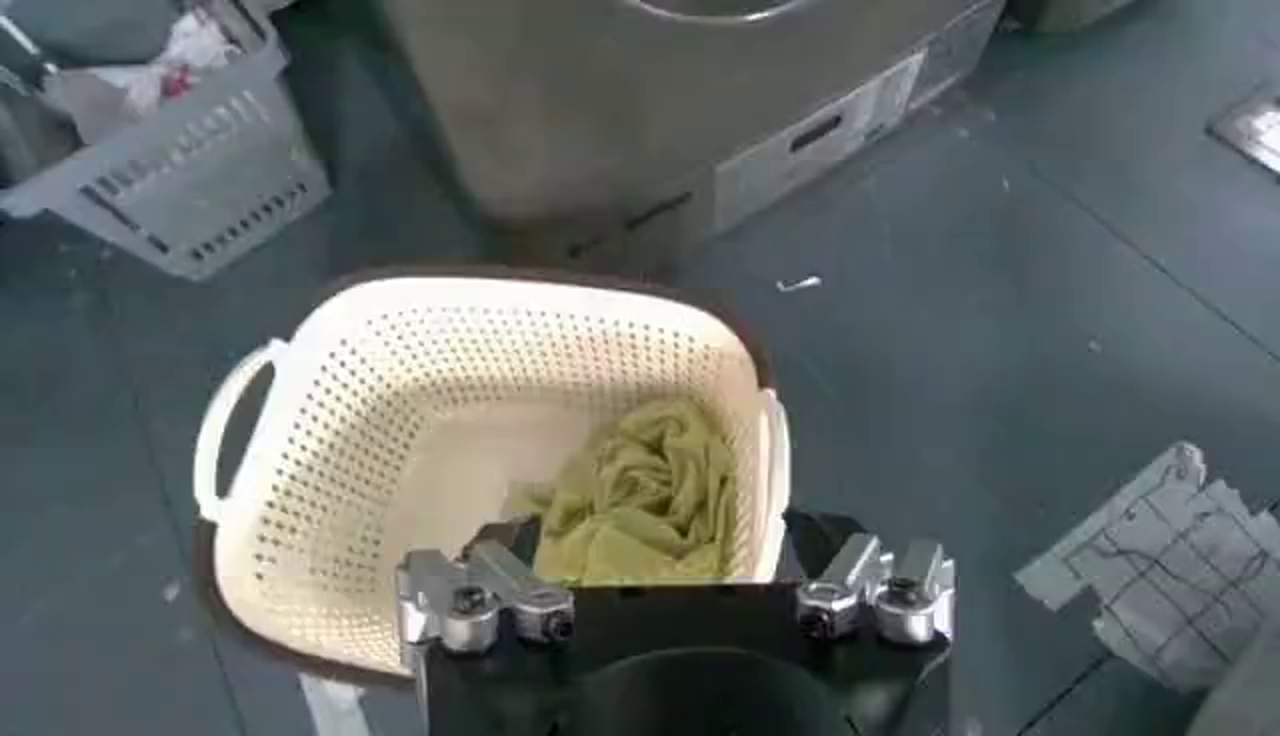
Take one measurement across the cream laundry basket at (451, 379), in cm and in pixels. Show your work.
Actual span ≈ 38.9 cm
Edge pixels: (204, 526), (767, 378)
Span in the image = √((767 - 204)² + (526 - 378)²) = 582 px
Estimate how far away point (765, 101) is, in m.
0.615
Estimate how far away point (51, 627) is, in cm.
63.3
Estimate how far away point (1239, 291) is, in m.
0.694
